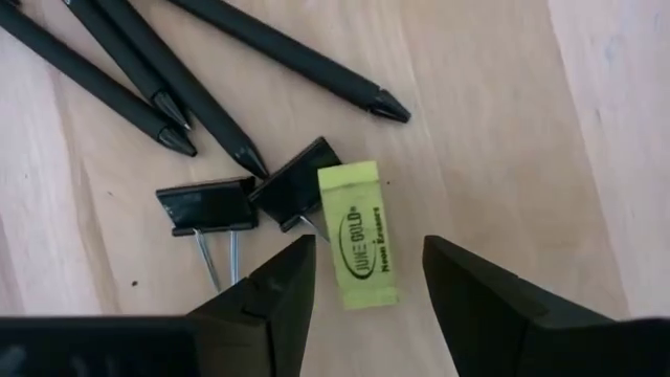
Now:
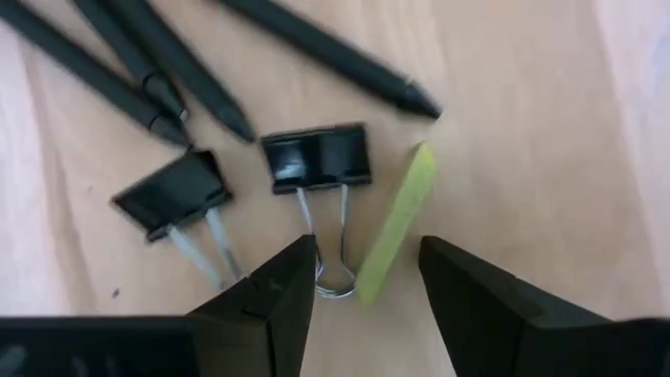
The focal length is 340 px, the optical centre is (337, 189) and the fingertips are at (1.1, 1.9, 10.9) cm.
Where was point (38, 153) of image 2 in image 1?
[66, 161]
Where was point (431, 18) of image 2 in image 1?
[400, 26]
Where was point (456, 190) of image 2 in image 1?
[428, 187]
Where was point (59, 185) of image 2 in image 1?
[84, 190]
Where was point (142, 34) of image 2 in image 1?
[149, 56]
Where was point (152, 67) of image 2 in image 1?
[159, 85]
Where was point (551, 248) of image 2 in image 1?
[516, 235]
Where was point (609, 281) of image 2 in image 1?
[569, 264]
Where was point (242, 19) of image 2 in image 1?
[234, 40]
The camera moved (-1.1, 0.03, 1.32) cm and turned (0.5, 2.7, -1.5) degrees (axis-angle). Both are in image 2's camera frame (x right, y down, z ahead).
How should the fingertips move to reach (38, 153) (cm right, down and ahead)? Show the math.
In image 1: (66, 161)
Lens distortion: small
Corrected for the turn = (66, 161) rotated by (-0.5, -2.7, 1.5) degrees = (40, 155)
Disparity in x = 40 - 38 = 2 px, too small to triangulate
Depth by eye ~ 12.1 cm
Right of the camera ~ -10.8 cm
Down from the camera ~ -1.3 cm
Offset = (right, down, depth) - fingertips = (-10.8, -1.3, 12.1) - (1.1, 1.9, 10.9) = (-11.9, -3.2, 1.2) cm
Between the fingers? no
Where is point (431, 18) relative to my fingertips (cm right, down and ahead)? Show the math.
In image 1: (400, 26)
Lens distortion: small
Corrected for the turn = (400, 26) rotated by (-0.5, -2.7, 1.5) degrees = (387, 32)
Disparity in x = 387 - 431 = -44 px
Pixels from centre = 387 - 337 = 50 px
Depth = (focal length * move right - pixels from centre * move ahead) / disparity = (340 * (-1.1) - 50 * 1.32) / (-44) = (-374 - 66) / (-44) = -440 / (-44) = 10.0 cm
Right of the camera = (x - centre x) * depth / focal length = (431 - 337) * 10.0 / 340 = 2.8 cm
Down from the camera = (y - centre y) * depth / focal length = (18 - 189) * 10.0 / 340 = -5.0 cm
Offset = (right, down, depth) - fingertips = (2.8, -5.0, 10.0) - (1.1, 1.9, 10.9) = (1.7, -6.9, -0.9) cm
Between the fingers? no
